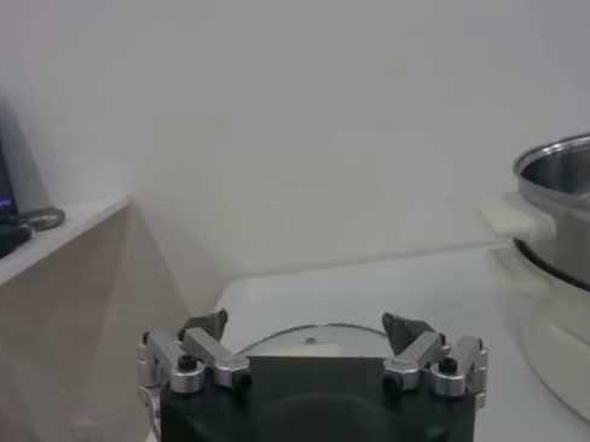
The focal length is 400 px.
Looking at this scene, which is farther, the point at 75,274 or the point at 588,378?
the point at 75,274

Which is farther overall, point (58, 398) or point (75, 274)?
point (58, 398)

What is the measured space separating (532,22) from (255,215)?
1.799 feet

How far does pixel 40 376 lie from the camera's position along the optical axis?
3.217 feet

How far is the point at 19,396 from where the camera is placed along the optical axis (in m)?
1.016

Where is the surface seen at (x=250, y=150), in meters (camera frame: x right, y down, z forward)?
(-0.081, -0.127, 0.718)

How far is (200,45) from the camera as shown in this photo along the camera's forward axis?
671 millimetres

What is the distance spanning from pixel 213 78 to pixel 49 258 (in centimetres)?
54.2

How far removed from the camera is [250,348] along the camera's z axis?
0.565 metres

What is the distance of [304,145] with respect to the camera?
0.702 meters

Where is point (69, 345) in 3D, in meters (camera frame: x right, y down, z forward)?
(-0.541, 0.297, 0.932)

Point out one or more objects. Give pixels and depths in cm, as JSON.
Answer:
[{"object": "lid", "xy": [308, 340], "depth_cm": 54.6}]

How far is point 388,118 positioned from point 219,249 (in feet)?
1.327

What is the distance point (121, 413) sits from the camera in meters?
0.985

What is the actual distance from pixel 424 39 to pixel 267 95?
269 mm

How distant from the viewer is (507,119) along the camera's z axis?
646mm

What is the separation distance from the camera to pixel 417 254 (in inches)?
28.59

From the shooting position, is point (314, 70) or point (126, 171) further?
point (126, 171)
